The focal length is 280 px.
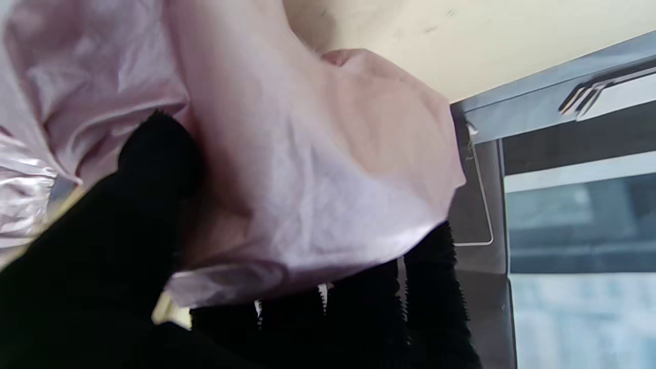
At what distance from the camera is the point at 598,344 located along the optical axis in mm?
379

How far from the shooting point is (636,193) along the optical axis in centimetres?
35.9

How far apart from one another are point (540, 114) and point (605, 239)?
196 mm

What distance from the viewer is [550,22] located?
10.75 inches

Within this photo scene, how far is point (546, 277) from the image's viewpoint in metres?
0.419

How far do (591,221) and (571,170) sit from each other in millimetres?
76

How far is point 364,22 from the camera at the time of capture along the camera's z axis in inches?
9.02

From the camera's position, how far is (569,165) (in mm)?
404

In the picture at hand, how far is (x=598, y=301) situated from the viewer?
38.1 cm

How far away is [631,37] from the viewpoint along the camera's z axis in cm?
33.3

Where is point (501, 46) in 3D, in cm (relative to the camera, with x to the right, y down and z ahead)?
(20.9, -16.2, 31.2)

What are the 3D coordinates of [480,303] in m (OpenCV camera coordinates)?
(0.279, 0.190, 0.471)

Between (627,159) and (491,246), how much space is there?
207 millimetres

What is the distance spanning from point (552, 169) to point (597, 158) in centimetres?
5.1

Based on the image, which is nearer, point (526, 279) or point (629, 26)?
point (629, 26)

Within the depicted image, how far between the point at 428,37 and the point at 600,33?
0.233 metres

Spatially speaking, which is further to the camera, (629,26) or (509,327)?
(509,327)

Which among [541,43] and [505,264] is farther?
[505,264]

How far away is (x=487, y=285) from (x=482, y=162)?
0.679 ft

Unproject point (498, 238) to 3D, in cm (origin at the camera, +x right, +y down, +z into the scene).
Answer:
(30.0, 7.8, 45.7)

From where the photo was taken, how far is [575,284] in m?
0.396
